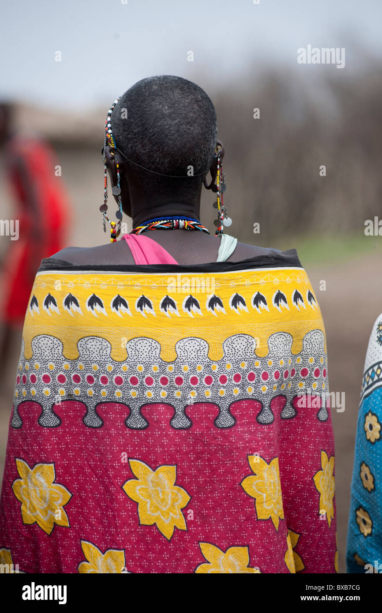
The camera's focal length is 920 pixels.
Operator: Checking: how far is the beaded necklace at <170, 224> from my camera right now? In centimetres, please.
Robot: 135.8
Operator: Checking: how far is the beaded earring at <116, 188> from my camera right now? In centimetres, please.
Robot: 138.1
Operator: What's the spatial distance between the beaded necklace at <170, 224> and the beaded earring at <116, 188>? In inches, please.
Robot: 4.0
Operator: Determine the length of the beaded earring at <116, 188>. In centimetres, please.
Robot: 21.1
